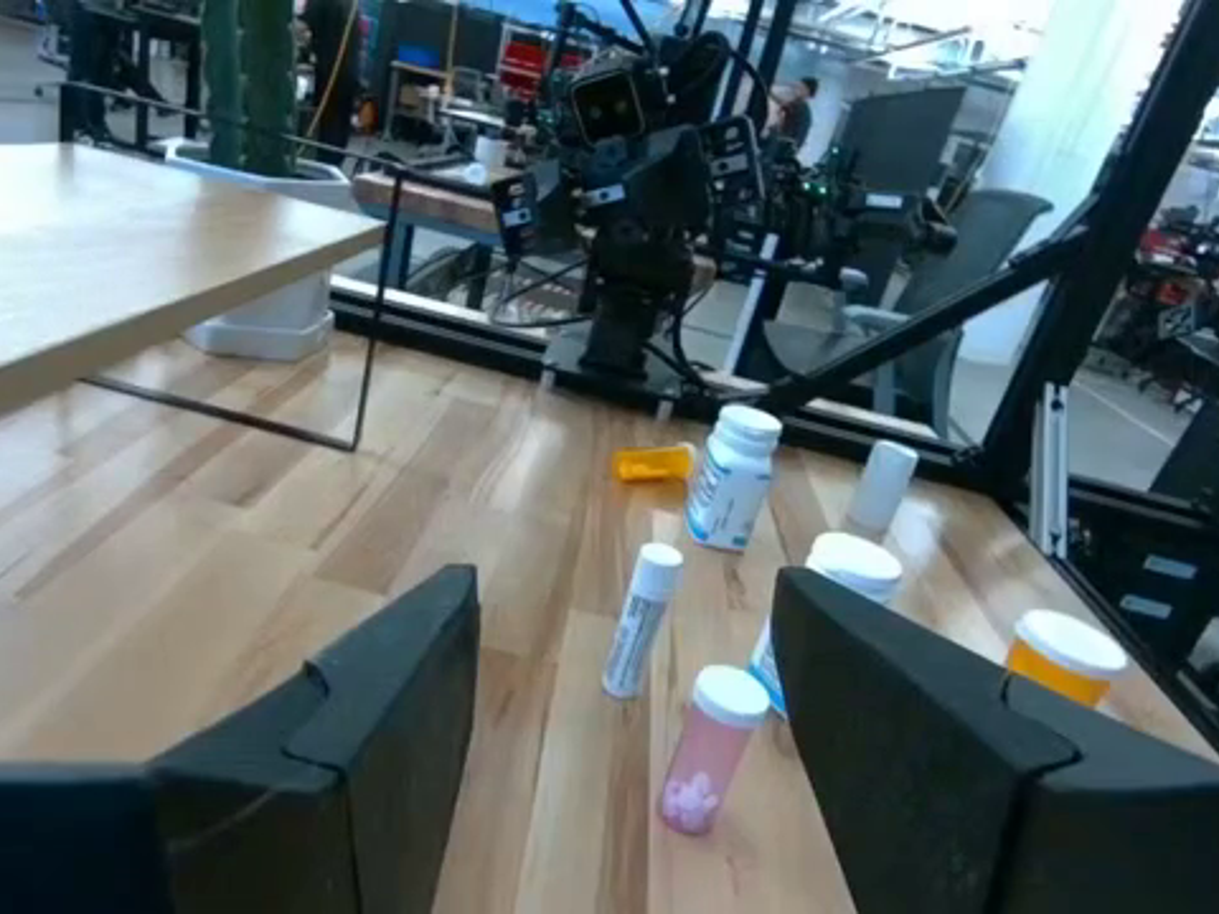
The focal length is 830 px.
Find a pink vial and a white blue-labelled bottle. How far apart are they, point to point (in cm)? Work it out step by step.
Pink vial: at (727, 709), depth ≈ 28.3 cm
White blue-labelled bottle: at (732, 478), depth ≈ 50.9 cm
Offset across the image ≈ 8.9 cm
Depth offset = 50.9 - 28.3 = 22.6 cm
Straight-line distance = √(offset across the image² + depth offset²) = √(8.9² + 22.6²) = 24.3 cm
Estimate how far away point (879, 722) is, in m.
0.08
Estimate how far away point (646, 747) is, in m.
0.34
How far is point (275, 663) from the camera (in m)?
0.34
